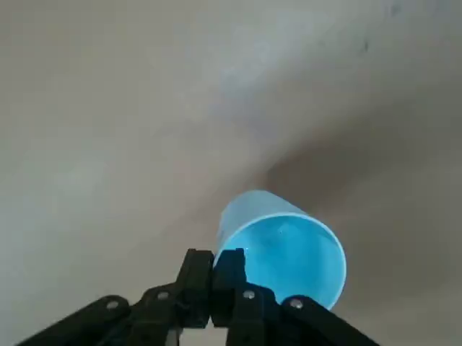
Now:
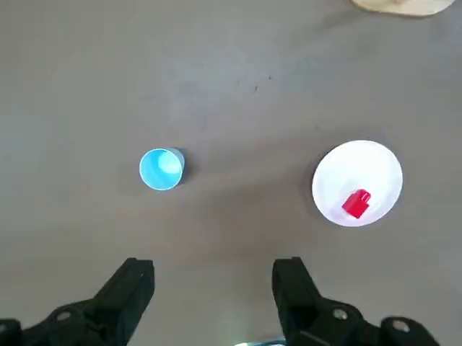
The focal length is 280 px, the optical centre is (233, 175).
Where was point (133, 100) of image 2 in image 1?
[142, 144]
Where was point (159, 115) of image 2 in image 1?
[191, 156]
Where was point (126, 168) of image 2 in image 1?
[168, 248]
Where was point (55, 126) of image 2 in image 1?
[56, 211]
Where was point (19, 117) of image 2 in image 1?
[12, 209]
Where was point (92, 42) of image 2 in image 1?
[52, 70]
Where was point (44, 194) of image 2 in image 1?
[79, 298]
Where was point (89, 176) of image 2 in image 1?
[123, 268]
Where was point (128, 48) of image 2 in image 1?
[105, 58]
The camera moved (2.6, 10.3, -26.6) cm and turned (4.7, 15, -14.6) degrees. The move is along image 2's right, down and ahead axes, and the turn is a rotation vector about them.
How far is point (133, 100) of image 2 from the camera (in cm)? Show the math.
Match in image 1: (142, 144)
Lens distortion: small
Without the rotation = (142, 144) rotated by (-4.7, -15, 14.6) degrees = (63, 130)
Shift in x = 63 − 133 = -70 px
Pixels from centre = 63 − 233 = -170 px
Depth = (focal length × move right − pixels from centre × move ahead) / shift = (280 × 2.6 − (-170) × (-26.6)) / (-70) = (728 − 4522) / (-70) = -3794 / (-70) = 54.2 cm
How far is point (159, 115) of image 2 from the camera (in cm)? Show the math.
Match in image 1: (191, 156)
Lens distortion: small
Without the rotation = (191, 156) rotated by (-4.7, -15, 14.6) degrees = (116, 158)
Shift in x = 116 − 159 = -43 px
Pixels from centre = 116 − 233 = -117 px
Depth = (focal length × move right − pixels from centre × move ahead) / shift = (280 × 2.6 − (-117) × (-26.6)) / (-43) = (728 − 3112.2) / (-43) = -2384.2 / (-43) = 55.4 cm
